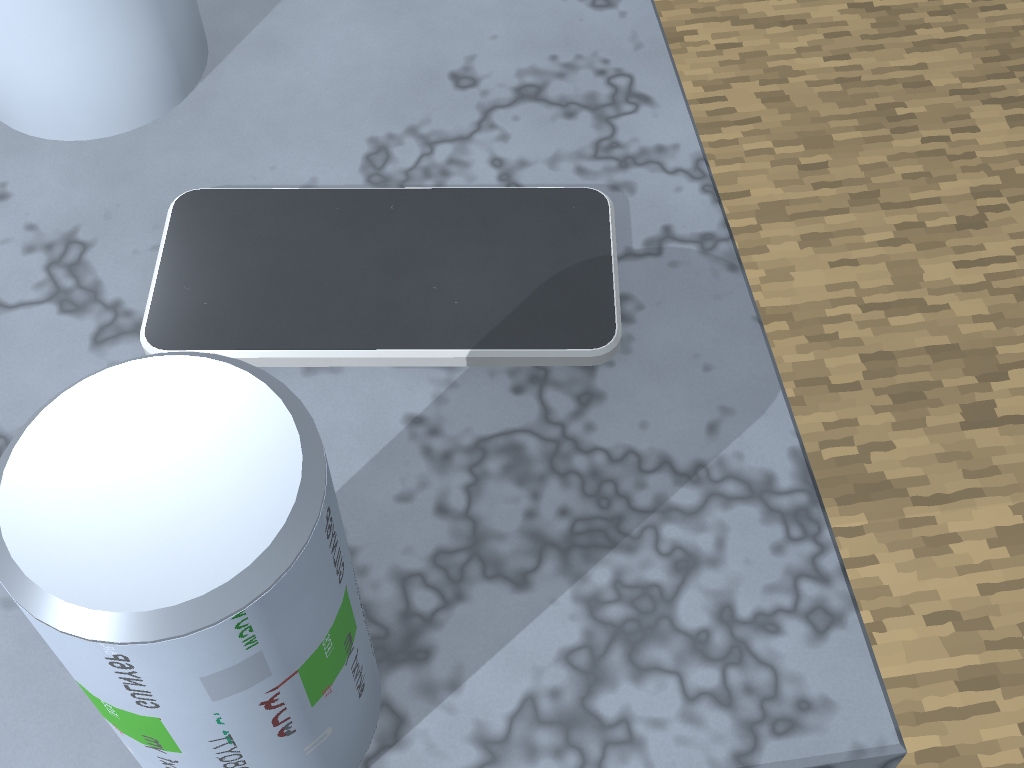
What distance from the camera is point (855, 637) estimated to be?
0.34 metres

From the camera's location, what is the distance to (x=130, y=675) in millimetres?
232

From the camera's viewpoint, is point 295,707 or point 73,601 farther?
point 295,707

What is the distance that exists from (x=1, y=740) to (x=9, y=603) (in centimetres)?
4.1

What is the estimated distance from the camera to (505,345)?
397 millimetres

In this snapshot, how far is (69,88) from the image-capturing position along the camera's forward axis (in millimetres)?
447

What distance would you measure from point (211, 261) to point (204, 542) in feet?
0.69

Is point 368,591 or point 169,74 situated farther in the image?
point 169,74

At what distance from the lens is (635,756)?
0.33 metres

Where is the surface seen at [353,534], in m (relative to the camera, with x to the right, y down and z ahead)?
(-0.048, 0.045, 0.366)

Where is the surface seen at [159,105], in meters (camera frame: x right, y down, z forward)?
(-0.136, -0.107, 0.471)

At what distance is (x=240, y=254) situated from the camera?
42.1 centimetres

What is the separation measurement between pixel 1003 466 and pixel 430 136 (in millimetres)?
1115

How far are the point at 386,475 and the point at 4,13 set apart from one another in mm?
211

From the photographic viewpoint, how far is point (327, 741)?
11.51 inches

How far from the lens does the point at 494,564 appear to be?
36.0 cm
